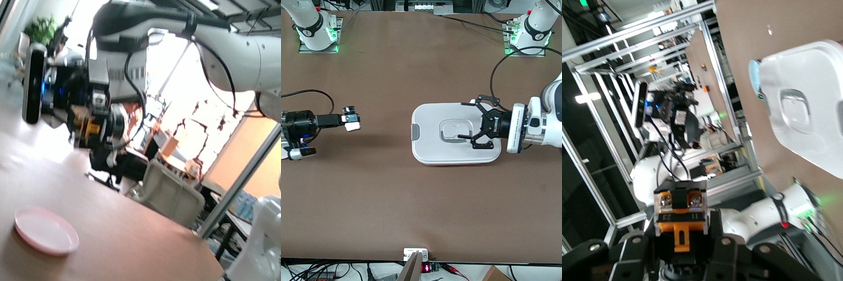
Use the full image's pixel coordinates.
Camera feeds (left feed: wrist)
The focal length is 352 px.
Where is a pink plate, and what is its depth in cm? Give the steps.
Position in the image: (46, 231)
Endpoints: (14, 216), (78, 248)
Size in pixels = sqrt((78 - 14)^2 + (248 - 216)^2) = 72 px
Real size: about 18.8 cm
Distance = focal length * real size / size in pixels = 352 * 18.8 / 72 = 91.9 cm
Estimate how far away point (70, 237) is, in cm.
97.5
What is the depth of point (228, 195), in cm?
174.9
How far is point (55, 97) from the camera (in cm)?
51.0
